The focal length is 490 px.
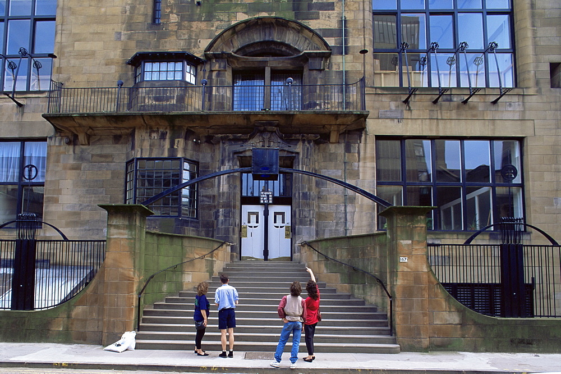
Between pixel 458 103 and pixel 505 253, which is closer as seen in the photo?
pixel 505 253

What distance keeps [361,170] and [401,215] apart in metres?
6.30

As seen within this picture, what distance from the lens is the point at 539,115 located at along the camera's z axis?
58.0 ft

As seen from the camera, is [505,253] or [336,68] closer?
[505,253]

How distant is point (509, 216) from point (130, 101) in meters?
14.1

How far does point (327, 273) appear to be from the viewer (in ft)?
46.1

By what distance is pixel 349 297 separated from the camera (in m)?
13.1

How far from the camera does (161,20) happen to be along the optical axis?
61.0ft

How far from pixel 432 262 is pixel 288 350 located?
7.50m

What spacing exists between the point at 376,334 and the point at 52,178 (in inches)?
503

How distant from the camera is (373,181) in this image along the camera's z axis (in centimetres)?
1738

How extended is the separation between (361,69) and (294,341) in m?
11.6

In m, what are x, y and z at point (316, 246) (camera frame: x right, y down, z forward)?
(1.10, 1.82, 15.02)

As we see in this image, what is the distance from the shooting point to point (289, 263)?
52.2 ft

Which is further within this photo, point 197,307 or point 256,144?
point 256,144

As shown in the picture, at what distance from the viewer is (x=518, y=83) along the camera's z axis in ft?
59.9

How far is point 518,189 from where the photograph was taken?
17.7 metres

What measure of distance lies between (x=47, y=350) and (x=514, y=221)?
35.7 feet

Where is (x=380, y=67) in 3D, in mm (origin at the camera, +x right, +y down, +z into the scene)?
(3737, -4470, 18375)

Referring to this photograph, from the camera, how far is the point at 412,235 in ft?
37.0

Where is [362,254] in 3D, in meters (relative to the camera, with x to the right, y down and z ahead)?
(2.15, 1.76, 12.90)
